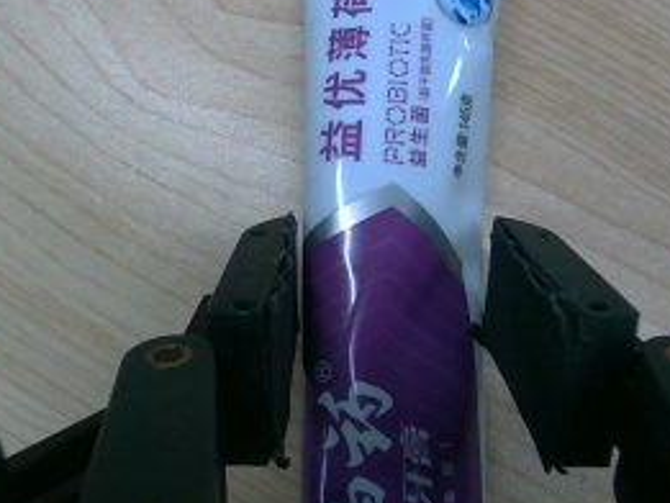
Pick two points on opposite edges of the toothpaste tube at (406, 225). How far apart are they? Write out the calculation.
Actual size ≈ 2.8 cm
Opposite edges: (306, 225), (478, 225)
Apparent size = 478 - 306 = 172 px
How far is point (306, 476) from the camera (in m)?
0.080
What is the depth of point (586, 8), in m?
0.128
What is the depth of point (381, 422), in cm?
9.0
